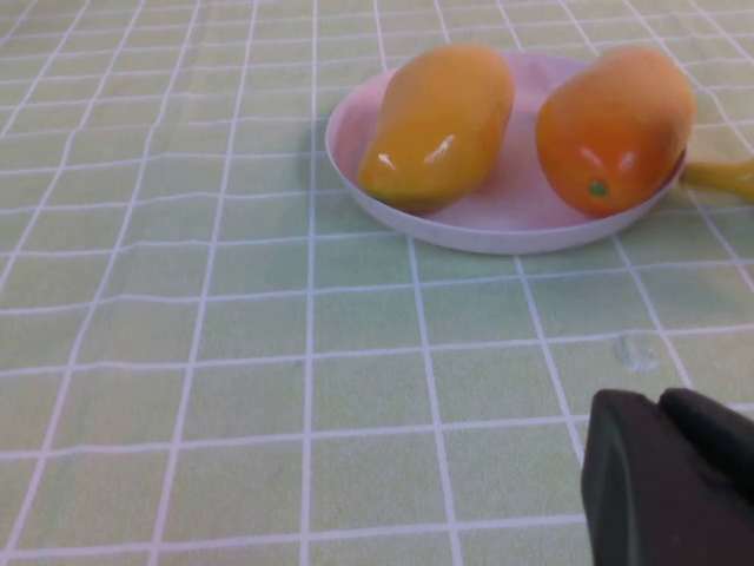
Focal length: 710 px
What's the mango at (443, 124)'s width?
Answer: Just about 6.2 centimetres.
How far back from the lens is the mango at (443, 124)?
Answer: Somewhere near 32.9 centimetres.
